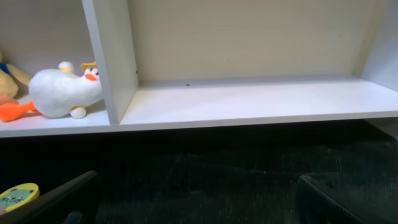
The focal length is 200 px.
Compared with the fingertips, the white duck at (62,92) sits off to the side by 20.5 cm to the left.
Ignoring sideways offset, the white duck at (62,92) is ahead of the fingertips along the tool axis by 20.3 cm.
